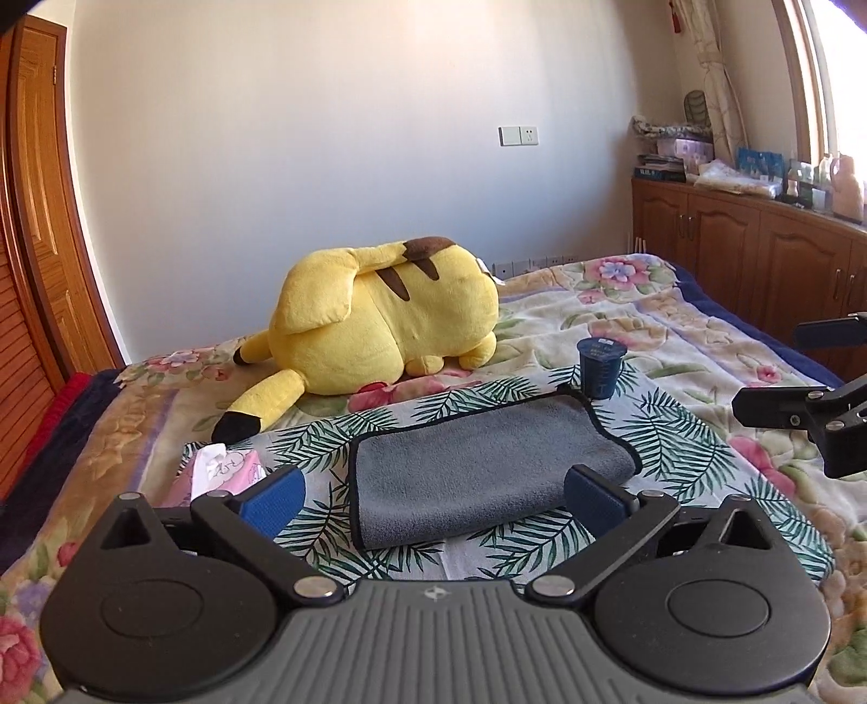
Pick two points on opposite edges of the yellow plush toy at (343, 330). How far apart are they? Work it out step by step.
True span ≈ 22.4 cm
Edges: (319, 250), (361, 386)
Span in pixels = √((361 − 319)² + (386 − 250)²) = 142 px
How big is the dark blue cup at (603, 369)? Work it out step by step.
True span ≈ 8.2 cm
Edges: (600, 337), (607, 398)
Span in pixels = √((607 − 600)² + (398 − 337)²) = 61 px
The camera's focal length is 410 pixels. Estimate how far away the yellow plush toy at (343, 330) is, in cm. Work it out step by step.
Distance from the camera = focal length × true span / span in pixels = 410 × 22.4 / 142 = 64.7 cm
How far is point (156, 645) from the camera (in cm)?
3.7
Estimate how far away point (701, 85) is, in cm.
123.0
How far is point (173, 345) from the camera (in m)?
1.526
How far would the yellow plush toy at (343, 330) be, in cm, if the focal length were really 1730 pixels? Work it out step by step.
Distance from the camera = focal length × true span / span in pixels = 1730 × 22.4 / 142 = 272.9 cm
